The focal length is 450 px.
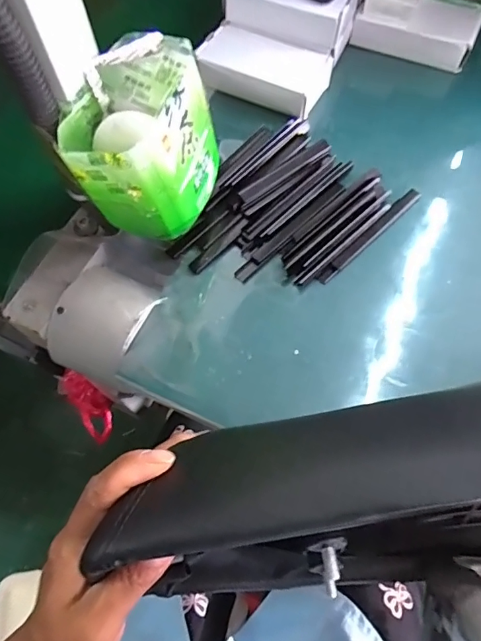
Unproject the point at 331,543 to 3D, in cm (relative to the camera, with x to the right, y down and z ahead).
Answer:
(4.2, 10.2, 20.5)

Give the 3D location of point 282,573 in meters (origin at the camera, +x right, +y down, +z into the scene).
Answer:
(0.025, 0.151, 0.266)

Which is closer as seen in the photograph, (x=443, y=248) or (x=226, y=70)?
(x=443, y=248)

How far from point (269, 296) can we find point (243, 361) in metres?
0.061

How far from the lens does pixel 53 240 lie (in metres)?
0.386

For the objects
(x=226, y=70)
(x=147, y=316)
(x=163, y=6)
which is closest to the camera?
(x=147, y=316)

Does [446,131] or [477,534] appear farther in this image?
[446,131]

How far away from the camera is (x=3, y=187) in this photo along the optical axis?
153.4 cm

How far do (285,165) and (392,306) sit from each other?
0.546 feet

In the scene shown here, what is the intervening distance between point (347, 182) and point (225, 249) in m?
0.130

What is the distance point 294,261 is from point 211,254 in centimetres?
7.3

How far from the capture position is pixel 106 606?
0.694 ft

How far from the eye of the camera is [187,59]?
0.966 feet

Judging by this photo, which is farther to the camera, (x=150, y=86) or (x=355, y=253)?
(x=355, y=253)

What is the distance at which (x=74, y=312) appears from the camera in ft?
1.178

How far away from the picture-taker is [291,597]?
16.80 inches

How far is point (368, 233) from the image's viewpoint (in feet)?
1.254

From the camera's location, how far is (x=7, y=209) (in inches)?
61.07

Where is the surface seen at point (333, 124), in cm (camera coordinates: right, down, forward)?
(9.5, -19.8, 45.1)

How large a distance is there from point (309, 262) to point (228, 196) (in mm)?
99

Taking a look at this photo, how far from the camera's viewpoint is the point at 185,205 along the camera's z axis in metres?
0.327

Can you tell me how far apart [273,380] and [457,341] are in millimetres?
152

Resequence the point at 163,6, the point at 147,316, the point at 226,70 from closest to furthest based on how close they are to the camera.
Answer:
1. the point at 147,316
2. the point at 226,70
3. the point at 163,6
